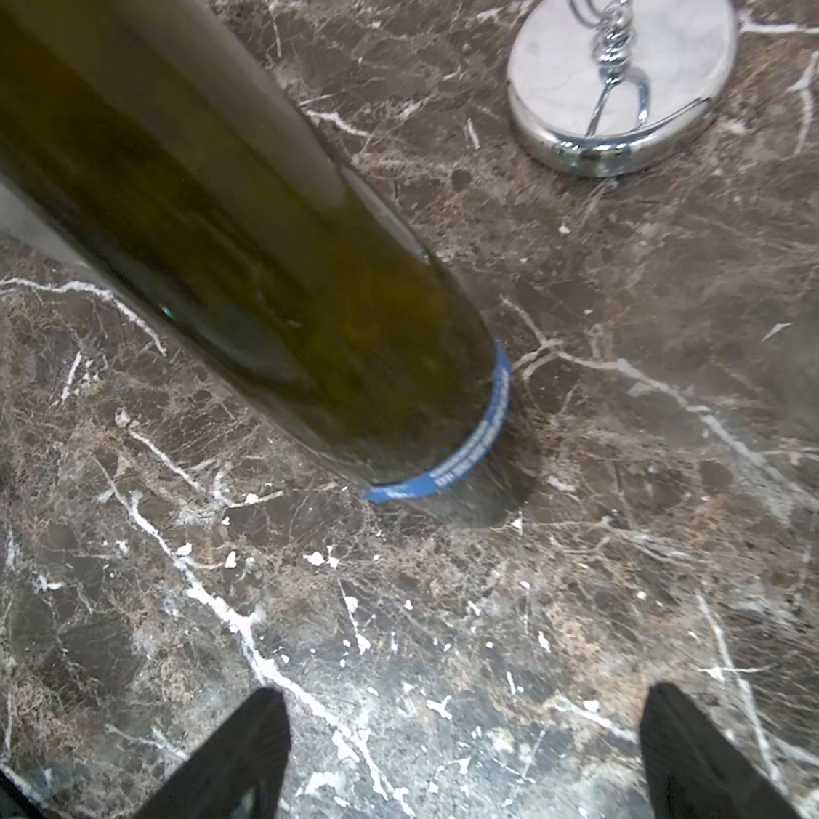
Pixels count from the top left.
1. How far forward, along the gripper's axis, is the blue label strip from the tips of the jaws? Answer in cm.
8.0 cm
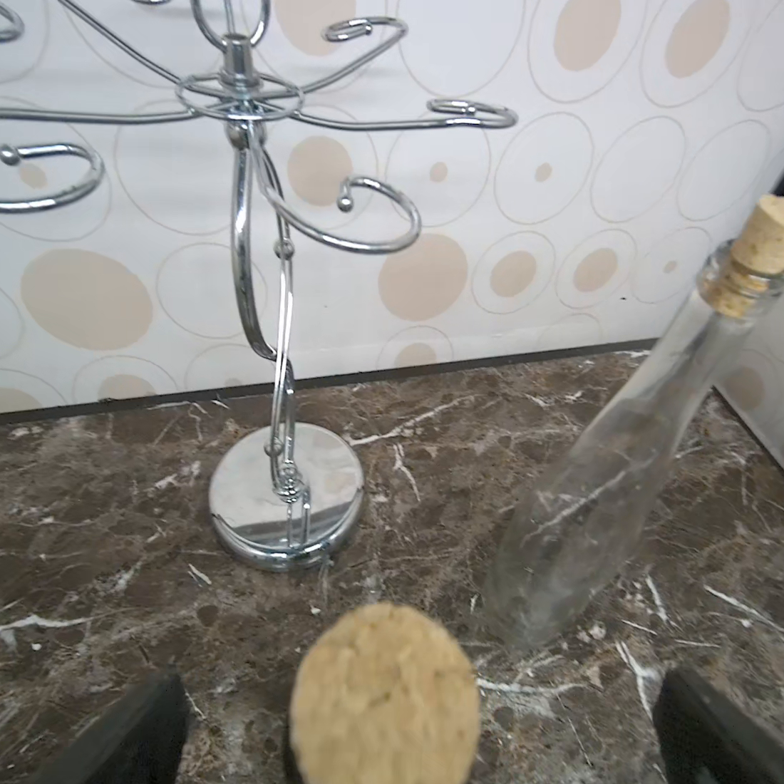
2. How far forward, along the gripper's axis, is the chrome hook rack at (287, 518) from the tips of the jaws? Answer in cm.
28.2 cm
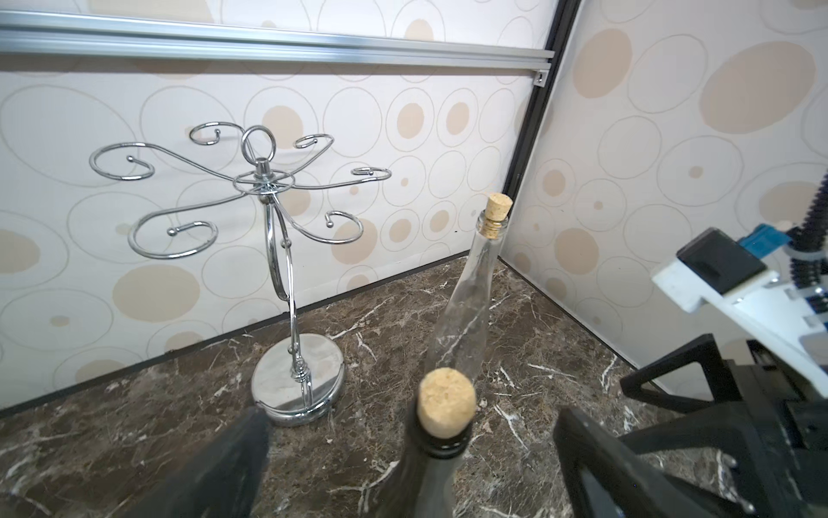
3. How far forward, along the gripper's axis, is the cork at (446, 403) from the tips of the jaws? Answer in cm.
1.3 cm
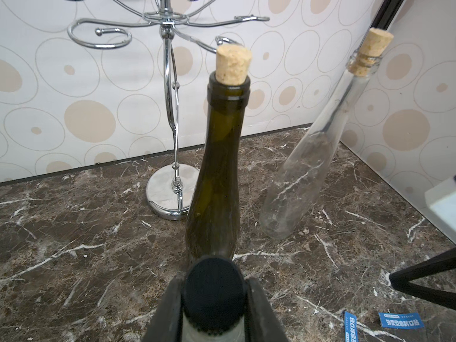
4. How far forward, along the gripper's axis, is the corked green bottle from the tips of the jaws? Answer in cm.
10.7 cm
